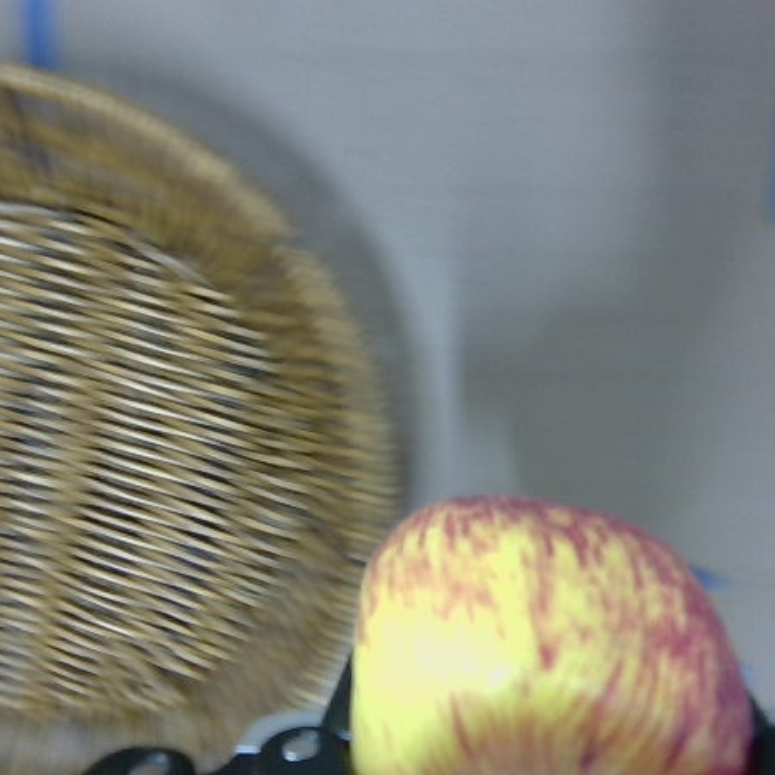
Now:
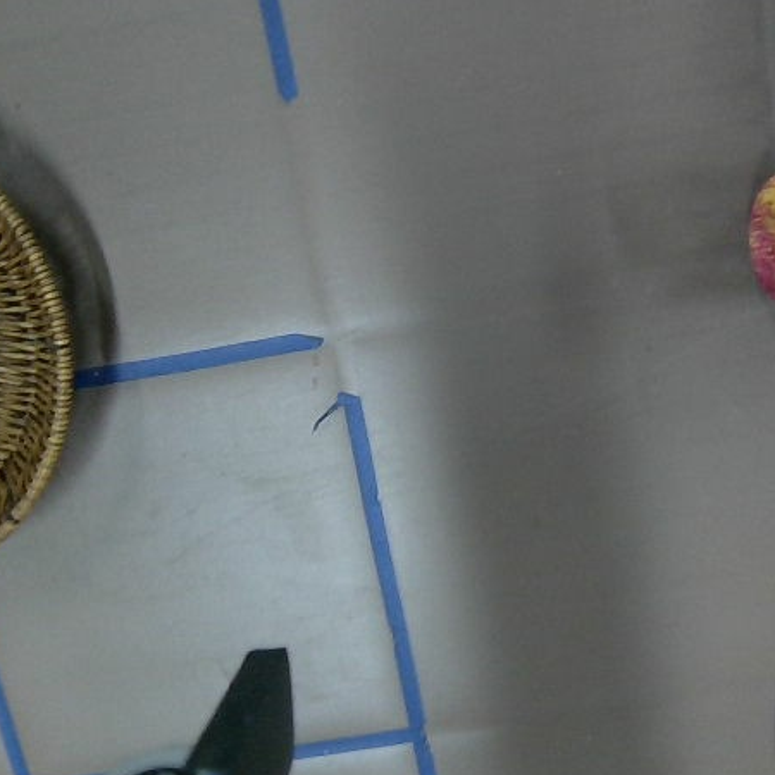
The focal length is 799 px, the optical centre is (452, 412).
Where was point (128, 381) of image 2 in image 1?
hidden
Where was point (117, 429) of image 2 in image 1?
hidden
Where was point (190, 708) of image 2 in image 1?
out of view
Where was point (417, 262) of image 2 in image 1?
out of view
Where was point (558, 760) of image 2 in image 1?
out of view
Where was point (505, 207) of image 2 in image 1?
out of view
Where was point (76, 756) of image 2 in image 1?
out of view
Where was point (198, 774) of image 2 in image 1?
on the gripper
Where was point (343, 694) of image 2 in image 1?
out of view
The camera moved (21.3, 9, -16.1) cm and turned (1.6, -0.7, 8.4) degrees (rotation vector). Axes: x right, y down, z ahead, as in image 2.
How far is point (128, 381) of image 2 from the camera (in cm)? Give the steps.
Same point in image 1: hidden, so can't triangulate
Estimated depth ≈ 42.5 cm
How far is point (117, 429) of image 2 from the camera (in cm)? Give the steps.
Same point in image 1: hidden, so can't triangulate
Estimated depth ≈ 43.0 cm
